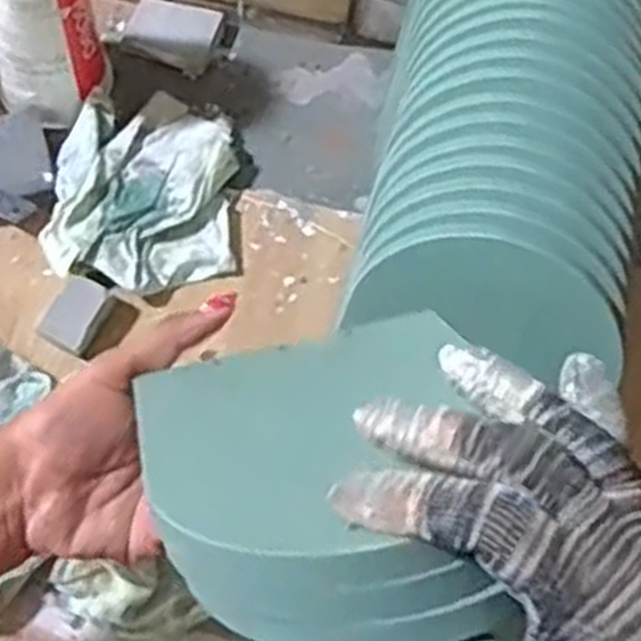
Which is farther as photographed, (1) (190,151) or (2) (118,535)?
(1) (190,151)

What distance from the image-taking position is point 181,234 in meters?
0.66

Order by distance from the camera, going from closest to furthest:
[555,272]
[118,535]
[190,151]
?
[118,535], [555,272], [190,151]

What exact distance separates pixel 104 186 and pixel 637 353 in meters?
0.36

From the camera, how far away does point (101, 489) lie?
1.493 ft

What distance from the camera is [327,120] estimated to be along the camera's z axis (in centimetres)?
72.2

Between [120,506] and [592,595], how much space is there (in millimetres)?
237

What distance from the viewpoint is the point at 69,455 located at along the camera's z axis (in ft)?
1.46

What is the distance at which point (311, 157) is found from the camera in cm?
71.4

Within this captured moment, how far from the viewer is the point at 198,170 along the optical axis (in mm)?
667

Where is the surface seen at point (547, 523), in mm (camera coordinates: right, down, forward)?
(61, 54, 296)

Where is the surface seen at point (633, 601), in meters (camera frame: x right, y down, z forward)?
(0.081, 0.072, 0.290)

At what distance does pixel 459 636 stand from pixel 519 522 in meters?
0.05

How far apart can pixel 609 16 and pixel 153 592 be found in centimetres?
41.8

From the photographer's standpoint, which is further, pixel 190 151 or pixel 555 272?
pixel 190 151

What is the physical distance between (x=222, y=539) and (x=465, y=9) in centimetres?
38.3

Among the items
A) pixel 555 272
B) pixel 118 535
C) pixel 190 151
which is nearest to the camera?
pixel 118 535

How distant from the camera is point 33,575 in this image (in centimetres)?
56.4

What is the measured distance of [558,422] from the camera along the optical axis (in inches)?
13.10

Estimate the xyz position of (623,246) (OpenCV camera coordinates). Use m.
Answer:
(0.158, -0.042, 0.547)

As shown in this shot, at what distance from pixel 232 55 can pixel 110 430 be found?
15.30 inches

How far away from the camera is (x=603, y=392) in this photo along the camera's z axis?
1.168ft
